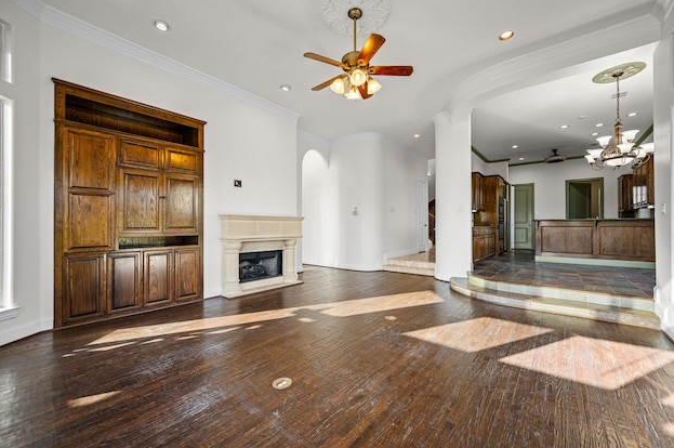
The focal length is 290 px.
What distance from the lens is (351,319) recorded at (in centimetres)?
350

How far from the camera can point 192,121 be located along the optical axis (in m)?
4.34

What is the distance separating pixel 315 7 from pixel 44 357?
4158 millimetres

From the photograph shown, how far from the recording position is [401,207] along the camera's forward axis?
322 inches

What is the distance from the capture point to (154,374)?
7.32ft

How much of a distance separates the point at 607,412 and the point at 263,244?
465 centimetres

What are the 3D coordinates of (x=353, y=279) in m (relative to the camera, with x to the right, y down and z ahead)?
(0.34, 1.16, 6.00)

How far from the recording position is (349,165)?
7452 millimetres

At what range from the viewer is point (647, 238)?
216 inches

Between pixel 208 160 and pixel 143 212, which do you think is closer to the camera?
pixel 143 212

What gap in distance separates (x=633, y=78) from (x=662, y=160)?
2.30 m

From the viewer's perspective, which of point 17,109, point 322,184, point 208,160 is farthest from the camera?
point 322,184

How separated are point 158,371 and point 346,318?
1.98 m

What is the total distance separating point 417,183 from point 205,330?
24.3ft

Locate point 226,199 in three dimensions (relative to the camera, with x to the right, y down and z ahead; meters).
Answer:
(-1.80, -0.40, 4.77)

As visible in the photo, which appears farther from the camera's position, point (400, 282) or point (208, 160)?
point (400, 282)

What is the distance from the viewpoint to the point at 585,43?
138 inches

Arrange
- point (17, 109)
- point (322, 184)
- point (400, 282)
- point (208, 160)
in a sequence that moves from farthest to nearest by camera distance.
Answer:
point (322, 184) > point (400, 282) > point (208, 160) > point (17, 109)

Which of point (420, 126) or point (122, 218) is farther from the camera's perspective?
point (420, 126)

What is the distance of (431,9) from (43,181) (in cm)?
448

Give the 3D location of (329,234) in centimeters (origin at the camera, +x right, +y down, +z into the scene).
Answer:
(-20, 28, 790)

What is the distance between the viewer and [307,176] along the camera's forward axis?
27.7ft

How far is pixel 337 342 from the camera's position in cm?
284
